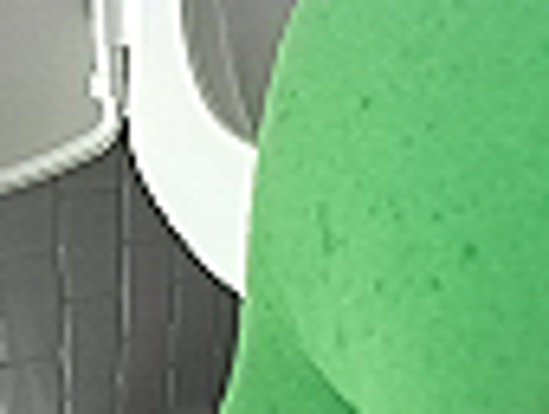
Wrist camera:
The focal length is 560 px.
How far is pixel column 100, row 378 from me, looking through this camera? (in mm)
Approximately 888 mm
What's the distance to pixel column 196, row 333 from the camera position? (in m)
Approximately 0.959 m
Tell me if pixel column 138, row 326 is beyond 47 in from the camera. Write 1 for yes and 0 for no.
0
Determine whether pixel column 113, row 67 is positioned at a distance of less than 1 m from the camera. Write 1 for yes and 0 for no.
1
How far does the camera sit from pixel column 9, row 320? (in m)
Approximately 0.783 m
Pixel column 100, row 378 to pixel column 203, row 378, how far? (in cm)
Approximately 18.1 cm
